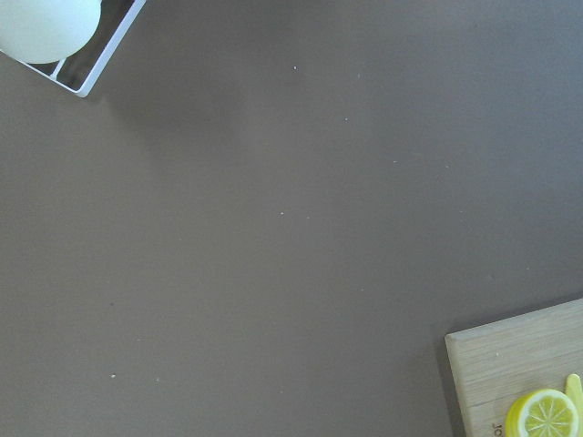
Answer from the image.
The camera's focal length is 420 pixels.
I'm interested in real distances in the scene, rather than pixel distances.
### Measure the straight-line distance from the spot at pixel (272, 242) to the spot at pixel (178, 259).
Approx. 8.5 cm.

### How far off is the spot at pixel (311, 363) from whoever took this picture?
Approx. 38.5 cm.

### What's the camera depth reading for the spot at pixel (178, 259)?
Approx. 37.5 cm.

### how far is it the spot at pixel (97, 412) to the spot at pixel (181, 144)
Approx. 24.5 cm.

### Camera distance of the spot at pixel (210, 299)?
Approx. 37.7 cm.

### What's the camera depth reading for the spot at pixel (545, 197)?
Approx. 41.4 cm.

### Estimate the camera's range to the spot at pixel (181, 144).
Approx. 37.8 cm.

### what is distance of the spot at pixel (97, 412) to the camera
Approx. 36.5 cm.

